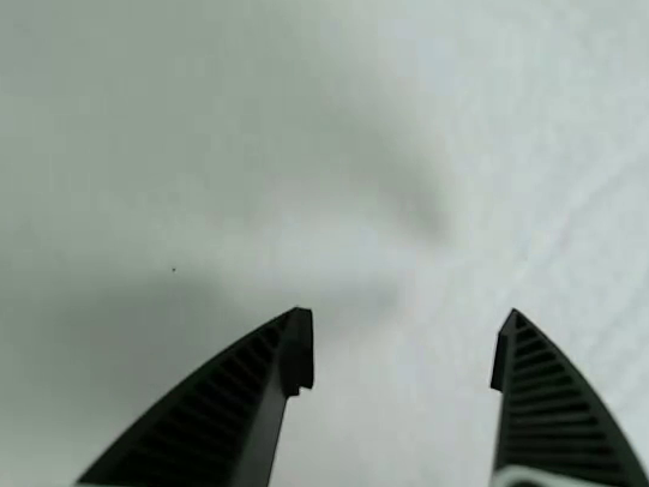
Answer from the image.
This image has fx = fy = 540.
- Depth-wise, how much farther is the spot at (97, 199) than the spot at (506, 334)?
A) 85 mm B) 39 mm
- B) 39 mm
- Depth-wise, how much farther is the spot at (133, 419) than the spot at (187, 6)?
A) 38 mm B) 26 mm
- B) 26 mm
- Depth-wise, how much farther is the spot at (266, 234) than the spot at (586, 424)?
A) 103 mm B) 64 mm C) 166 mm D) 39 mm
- B) 64 mm
